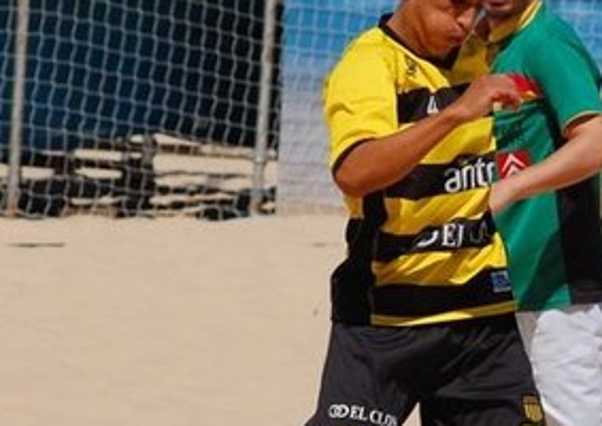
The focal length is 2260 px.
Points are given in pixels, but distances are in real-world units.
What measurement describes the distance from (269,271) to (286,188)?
2330mm

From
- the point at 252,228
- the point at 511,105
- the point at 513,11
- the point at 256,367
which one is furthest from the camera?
the point at 252,228

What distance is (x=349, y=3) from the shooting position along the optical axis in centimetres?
1312

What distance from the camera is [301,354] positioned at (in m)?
9.12

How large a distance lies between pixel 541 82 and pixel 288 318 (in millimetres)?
4484

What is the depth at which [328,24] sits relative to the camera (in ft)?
42.9

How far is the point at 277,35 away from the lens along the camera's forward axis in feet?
49.3

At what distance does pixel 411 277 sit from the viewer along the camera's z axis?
4.59m

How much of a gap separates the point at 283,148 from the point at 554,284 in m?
7.48

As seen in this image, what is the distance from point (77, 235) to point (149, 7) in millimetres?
2497

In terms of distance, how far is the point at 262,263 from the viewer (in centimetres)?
1097

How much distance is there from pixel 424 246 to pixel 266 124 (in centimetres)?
865

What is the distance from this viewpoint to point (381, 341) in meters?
4.61

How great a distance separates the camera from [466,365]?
4.62 metres

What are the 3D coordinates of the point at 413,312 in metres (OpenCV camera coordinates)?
(0.23, 0.20, 4.59)

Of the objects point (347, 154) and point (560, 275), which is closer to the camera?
point (347, 154)

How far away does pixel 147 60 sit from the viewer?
13823 mm

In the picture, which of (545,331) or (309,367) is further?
(309,367)

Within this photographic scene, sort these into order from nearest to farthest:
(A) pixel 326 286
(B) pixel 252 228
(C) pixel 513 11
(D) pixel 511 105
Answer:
1. (D) pixel 511 105
2. (C) pixel 513 11
3. (A) pixel 326 286
4. (B) pixel 252 228

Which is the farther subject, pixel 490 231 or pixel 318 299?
pixel 318 299

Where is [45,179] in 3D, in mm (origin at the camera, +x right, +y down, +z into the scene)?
(-1522, -196, 13516)

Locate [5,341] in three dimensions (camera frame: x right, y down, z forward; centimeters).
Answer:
(-118, 51, 903)

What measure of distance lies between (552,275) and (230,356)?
3582mm
